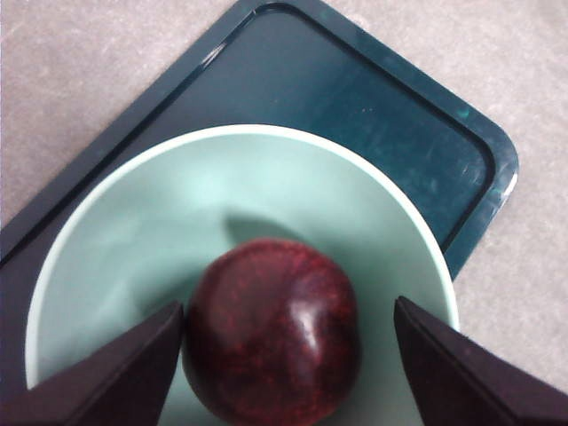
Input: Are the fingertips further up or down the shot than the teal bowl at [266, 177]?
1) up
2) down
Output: 2) down
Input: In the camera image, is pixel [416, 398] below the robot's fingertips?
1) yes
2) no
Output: 1) yes
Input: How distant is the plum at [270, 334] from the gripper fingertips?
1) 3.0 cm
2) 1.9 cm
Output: 2) 1.9 cm
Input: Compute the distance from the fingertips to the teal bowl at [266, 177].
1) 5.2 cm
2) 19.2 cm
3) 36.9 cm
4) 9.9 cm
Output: 1) 5.2 cm
